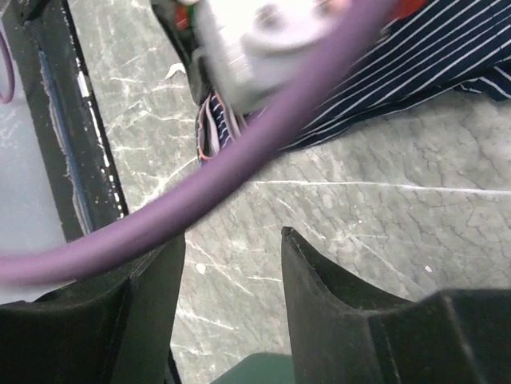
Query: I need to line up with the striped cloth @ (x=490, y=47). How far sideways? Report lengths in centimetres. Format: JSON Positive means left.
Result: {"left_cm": -12.9}
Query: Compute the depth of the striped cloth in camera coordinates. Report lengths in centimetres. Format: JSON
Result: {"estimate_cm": 17.1}
